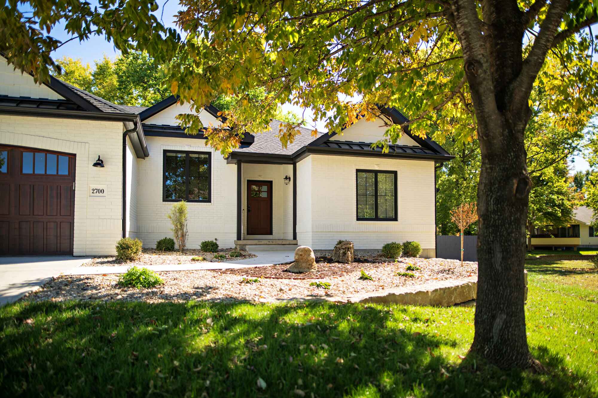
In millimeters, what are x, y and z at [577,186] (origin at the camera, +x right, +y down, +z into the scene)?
(38696, -1788, 54281)

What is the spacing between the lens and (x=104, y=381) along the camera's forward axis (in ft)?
8.96

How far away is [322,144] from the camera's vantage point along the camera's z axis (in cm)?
1310

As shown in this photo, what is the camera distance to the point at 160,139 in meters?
13.6

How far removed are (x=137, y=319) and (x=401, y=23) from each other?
16.7 ft

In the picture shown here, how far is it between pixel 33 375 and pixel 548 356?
4.66 meters

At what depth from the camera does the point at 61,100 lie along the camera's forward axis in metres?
10.1

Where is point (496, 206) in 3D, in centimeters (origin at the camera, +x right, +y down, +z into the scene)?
(179, 7, 354)

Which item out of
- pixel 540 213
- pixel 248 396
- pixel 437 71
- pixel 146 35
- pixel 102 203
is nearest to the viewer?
pixel 248 396

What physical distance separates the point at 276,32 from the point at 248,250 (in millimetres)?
9195

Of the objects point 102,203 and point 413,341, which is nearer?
point 413,341

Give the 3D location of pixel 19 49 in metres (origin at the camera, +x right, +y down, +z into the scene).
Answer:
(-2.84, -1.52, 3.96)

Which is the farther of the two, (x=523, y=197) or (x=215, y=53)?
(x=215, y=53)

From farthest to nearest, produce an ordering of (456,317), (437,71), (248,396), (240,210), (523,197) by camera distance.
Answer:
1. (240,210)
2. (437,71)
3. (456,317)
4. (523,197)
5. (248,396)

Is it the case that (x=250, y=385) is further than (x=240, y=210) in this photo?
No

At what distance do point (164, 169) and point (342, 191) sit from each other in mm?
6260

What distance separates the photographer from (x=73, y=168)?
10.2m

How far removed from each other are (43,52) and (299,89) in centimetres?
399

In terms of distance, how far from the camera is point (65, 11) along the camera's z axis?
14.2 feet

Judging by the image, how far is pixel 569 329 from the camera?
582cm

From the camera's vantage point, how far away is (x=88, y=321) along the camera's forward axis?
151 inches

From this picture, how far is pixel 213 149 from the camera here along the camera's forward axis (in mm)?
14148

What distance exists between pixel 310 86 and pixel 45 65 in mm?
4222
